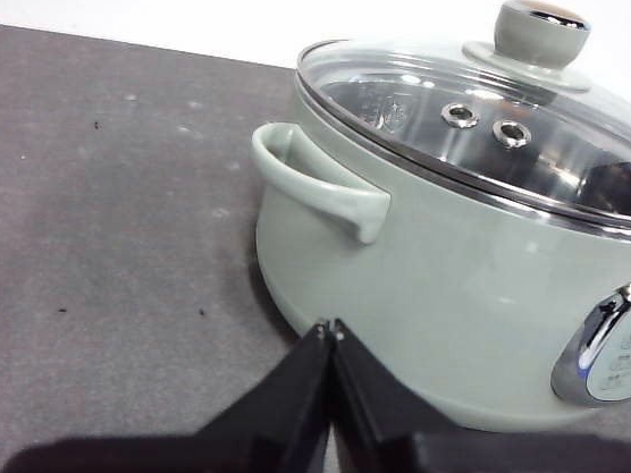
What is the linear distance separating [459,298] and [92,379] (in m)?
0.177

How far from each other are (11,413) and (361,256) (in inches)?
6.61

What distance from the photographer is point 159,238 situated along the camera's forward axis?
0.354 meters

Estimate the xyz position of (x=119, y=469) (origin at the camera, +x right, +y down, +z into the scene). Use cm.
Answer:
(-2.0, 2.4, 5.4)

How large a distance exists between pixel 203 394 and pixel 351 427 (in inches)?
7.21

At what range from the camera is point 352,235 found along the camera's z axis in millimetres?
229

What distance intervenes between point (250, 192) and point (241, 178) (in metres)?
0.023

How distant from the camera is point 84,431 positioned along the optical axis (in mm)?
231

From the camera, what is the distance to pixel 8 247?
0.317 m

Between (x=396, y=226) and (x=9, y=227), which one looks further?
(x=9, y=227)

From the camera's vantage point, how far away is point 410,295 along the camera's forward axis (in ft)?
0.732

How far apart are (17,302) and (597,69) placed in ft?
3.369

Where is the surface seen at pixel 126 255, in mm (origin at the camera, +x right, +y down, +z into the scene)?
(-120, 12, 333)

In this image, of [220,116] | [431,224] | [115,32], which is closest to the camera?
[431,224]

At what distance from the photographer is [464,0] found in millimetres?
806

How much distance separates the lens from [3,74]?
0.526 m

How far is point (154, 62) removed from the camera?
0.652 m

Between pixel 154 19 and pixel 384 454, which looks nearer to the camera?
pixel 384 454

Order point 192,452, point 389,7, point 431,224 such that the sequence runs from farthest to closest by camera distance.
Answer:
point 389,7 > point 431,224 > point 192,452

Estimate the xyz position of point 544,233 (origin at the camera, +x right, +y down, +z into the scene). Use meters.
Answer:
(0.085, -0.001, 0.190)

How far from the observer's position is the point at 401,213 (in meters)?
0.211

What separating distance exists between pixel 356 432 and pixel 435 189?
12.8 centimetres

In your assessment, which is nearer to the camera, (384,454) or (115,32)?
(384,454)
